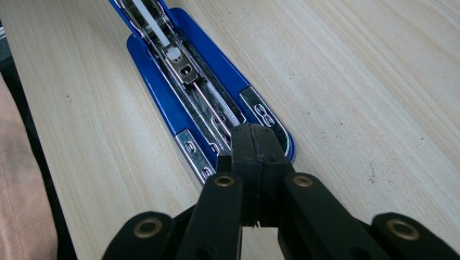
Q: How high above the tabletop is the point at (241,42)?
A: It's 0 centimeters up.
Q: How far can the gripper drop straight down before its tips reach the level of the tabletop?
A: The drop is 3 centimeters.
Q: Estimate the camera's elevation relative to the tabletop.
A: The camera is at 14 centimeters.
